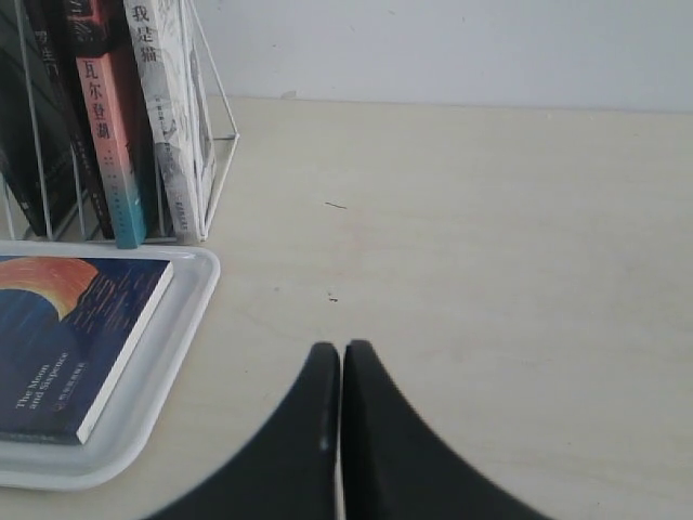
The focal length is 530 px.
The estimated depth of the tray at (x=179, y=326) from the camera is 0.37m.
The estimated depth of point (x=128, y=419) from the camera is 0.31m.
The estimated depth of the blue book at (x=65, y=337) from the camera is 0.35m.
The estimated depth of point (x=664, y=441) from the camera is 0.29m.
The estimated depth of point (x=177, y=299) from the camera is 0.39m.
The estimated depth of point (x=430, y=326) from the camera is 0.36m.
